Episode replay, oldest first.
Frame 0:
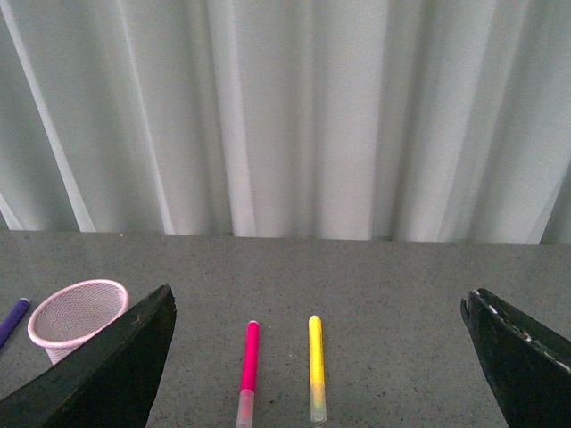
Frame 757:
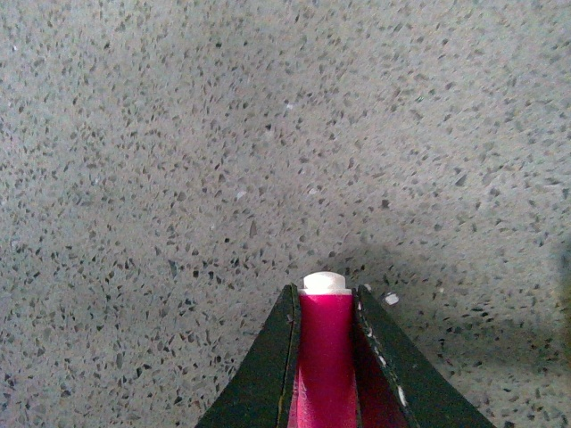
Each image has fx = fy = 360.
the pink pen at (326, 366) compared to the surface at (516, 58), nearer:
pink pen at (326, 366)
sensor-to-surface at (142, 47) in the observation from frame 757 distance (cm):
13.8
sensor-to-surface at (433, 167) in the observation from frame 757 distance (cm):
11.3
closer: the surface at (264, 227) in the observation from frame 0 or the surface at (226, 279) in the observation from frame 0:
surface at (226, 279) in the observation from frame 0
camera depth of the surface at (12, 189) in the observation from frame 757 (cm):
13.3
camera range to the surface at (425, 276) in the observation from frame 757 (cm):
10.7
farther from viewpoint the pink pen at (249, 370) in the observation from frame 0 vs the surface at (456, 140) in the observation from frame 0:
surface at (456, 140) in the observation from frame 0
